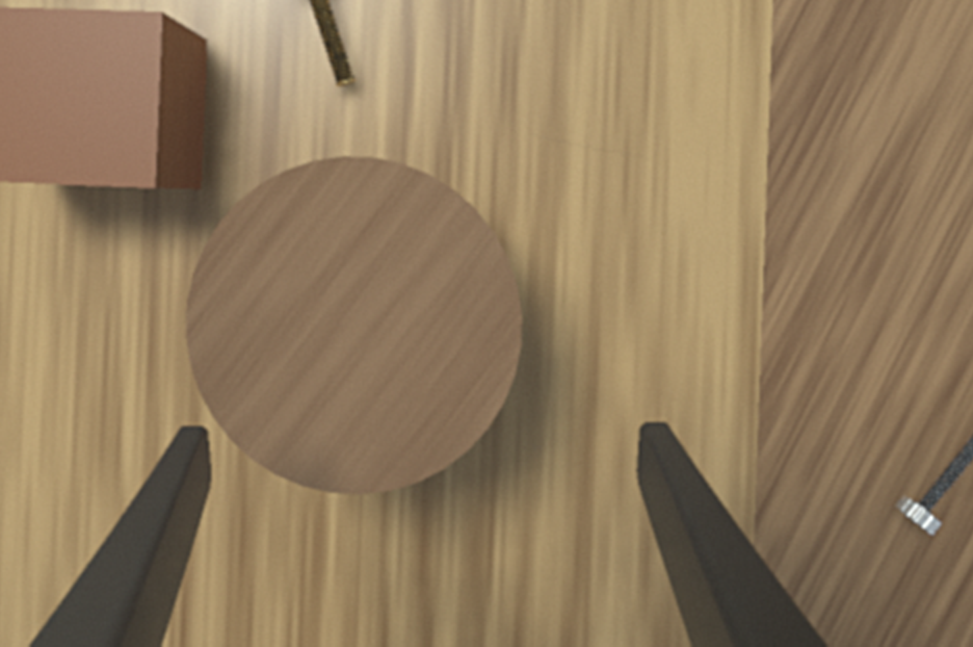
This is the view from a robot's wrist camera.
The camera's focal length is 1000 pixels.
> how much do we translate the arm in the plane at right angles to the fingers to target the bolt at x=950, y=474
Right by 124 mm; down by 55 mm.
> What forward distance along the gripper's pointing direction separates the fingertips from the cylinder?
Around 38 mm.
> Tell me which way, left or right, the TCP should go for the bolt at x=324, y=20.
Left.
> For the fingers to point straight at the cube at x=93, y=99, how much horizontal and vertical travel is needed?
Left by 70 mm; up by 34 mm.
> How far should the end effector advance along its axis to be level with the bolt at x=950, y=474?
Around 74 mm.
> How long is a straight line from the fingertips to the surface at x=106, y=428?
Around 129 mm.
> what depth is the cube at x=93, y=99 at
Around 212 mm.
